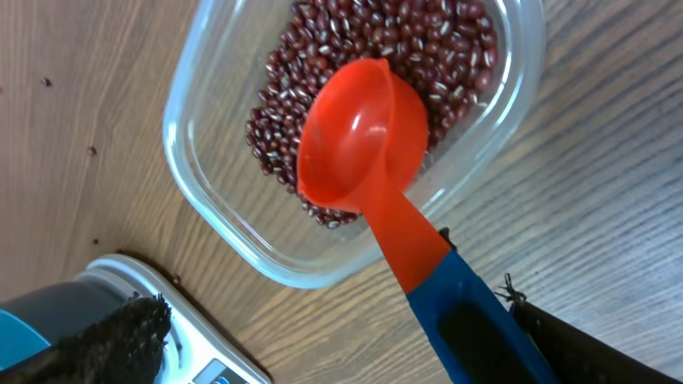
Operator: Tell me whether the jaws would still fall short of the white scale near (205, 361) once pushed 0.3 metres along their axis. (yes/no)
Robot: no
Operator: The bowl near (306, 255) sideways from the fingers: how far (meters)?
Robot: 0.025 metres to the left
Operator: is the white scale more right than the gripper fingers
(yes/no)
Robot: no
